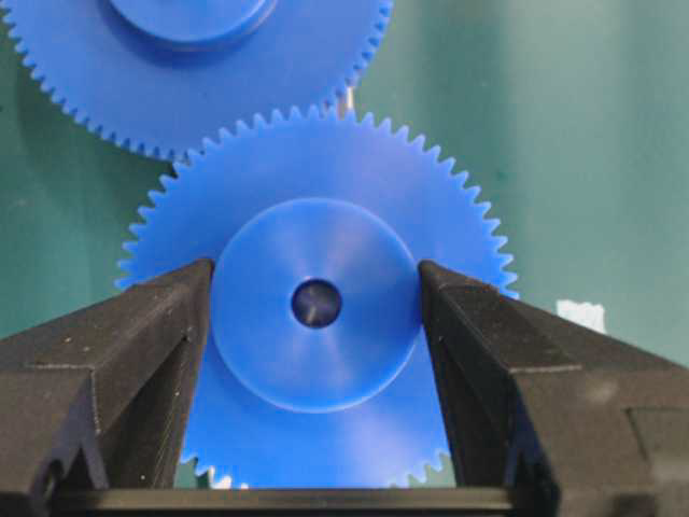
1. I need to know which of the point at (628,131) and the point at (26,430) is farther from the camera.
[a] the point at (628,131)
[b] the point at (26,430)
a
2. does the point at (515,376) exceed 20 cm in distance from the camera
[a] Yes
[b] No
b
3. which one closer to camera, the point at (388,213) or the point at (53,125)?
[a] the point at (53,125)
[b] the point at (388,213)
b
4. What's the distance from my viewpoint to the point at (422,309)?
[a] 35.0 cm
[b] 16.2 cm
b
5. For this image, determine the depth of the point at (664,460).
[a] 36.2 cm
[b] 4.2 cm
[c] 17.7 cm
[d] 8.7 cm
d
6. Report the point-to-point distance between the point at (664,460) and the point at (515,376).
2.2 cm
